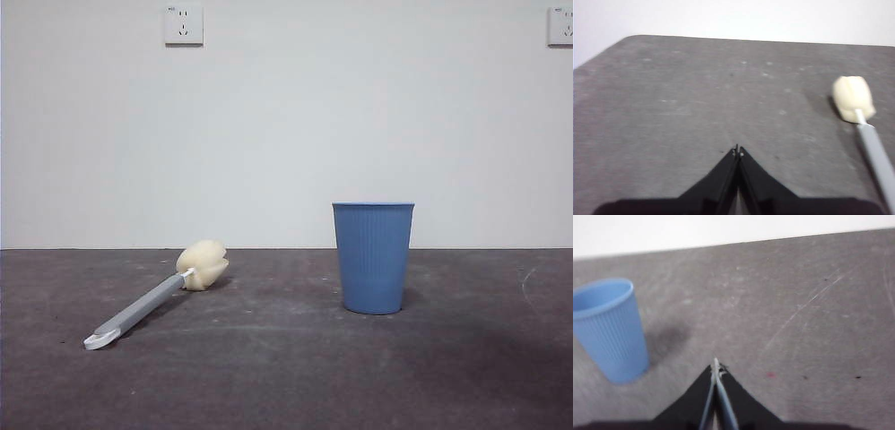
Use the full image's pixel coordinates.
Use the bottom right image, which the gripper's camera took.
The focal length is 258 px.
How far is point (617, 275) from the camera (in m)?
0.659
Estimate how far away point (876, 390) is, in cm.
25.6
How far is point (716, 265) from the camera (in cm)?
61.1
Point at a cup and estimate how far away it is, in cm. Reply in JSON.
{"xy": [606, 328], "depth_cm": 27.2}
